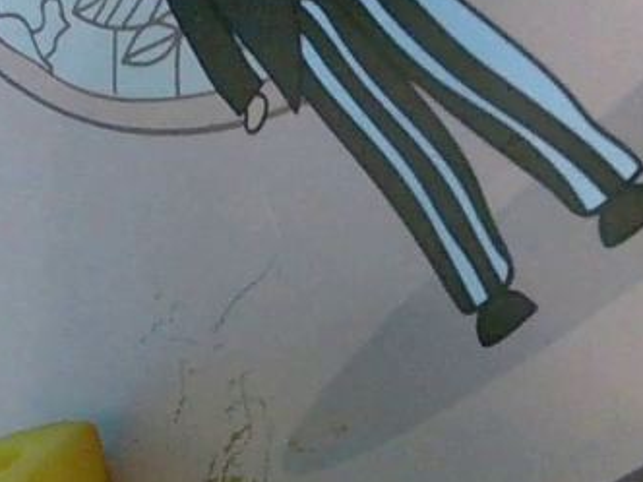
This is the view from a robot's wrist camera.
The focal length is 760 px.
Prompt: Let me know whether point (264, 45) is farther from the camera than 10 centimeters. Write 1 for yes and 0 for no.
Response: 0

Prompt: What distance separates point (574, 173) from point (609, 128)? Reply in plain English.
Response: The Euclidean distance from point (574, 173) to point (609, 128) measures 0.5 centimeters.

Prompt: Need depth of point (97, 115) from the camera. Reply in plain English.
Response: The estimated depth of point (97, 115) from the camera is 9.0 centimeters.

